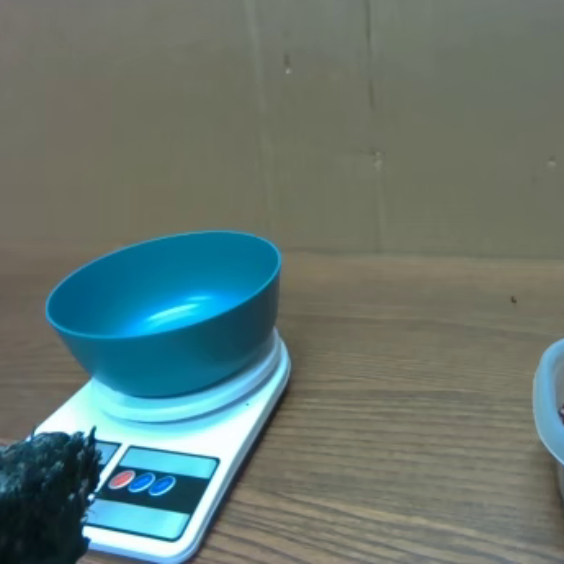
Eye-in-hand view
Input: Would shoving the bowl at (165,309) rightward bring it closer to the middle of the picture?
Output: yes
Input: Should someone behind the camera, looking the same way, grab the bowl at (165,309) with their left or right hand if they want to reach across their body?
Output: right
